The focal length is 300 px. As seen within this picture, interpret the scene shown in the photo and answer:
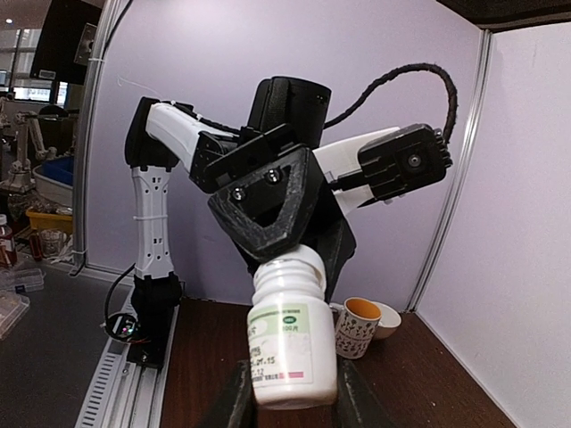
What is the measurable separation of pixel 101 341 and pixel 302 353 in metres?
0.574

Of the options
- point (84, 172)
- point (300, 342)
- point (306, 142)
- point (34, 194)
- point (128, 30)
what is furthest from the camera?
point (34, 194)

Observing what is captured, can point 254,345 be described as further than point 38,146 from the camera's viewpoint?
No

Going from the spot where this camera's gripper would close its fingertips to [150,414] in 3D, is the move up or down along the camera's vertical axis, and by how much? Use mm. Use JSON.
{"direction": "down", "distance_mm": 261}

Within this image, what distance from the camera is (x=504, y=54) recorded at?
2.166 ft

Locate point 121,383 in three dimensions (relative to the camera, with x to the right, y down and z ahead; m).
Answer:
(-0.282, 0.290, 0.398)

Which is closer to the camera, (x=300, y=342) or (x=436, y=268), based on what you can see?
(x=300, y=342)

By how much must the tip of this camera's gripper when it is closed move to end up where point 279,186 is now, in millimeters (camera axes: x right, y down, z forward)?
(-7, -68, 70)

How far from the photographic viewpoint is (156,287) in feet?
1.588

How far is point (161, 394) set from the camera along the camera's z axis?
409 millimetres

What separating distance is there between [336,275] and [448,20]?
90.8 cm

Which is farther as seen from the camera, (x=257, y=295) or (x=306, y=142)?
(x=306, y=142)

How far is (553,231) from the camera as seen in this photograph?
0.501 m

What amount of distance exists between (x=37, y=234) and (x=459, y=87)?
1.337 m

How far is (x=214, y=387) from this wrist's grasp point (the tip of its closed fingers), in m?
0.470

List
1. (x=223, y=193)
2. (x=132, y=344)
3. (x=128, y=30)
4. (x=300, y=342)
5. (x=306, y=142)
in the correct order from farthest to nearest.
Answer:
(x=128, y=30) → (x=132, y=344) → (x=306, y=142) → (x=223, y=193) → (x=300, y=342)

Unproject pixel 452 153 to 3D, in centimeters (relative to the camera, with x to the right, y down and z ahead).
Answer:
(49.0, -17.4, 81.0)

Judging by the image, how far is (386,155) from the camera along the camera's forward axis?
169mm

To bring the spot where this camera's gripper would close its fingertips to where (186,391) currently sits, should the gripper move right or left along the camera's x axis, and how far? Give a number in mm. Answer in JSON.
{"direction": "left", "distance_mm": 179}

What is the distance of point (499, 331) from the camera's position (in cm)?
58.7

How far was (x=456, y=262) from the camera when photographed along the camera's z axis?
795 mm

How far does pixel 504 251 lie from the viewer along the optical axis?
63.3cm

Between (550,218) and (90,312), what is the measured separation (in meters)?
1.043

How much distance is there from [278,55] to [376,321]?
2.051 feet

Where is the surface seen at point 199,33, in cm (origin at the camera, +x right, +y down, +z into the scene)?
(-20.3, -40.1, 58.0)

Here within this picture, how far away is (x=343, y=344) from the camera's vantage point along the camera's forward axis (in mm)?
609

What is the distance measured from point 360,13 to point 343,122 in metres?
0.292
